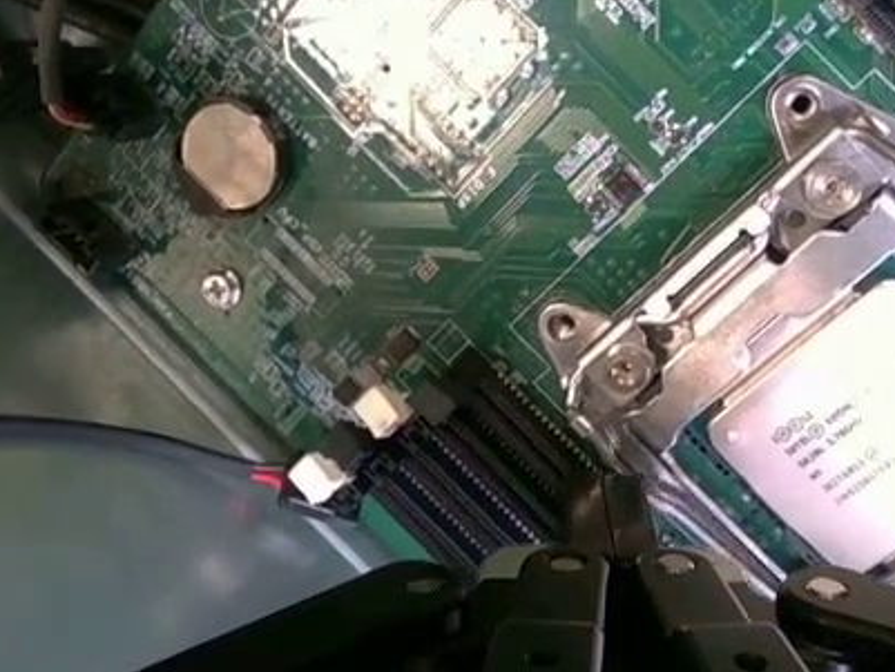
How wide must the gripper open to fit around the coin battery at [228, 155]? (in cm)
It measures about 2.2 cm.
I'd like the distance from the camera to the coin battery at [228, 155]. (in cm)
Around 16.4 cm.
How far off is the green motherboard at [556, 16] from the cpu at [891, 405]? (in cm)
My estimate is 8.5 cm.
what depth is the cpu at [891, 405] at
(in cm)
Estimated at 14.3 cm.
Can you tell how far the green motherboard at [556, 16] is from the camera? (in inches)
I'd say 5.8 in.
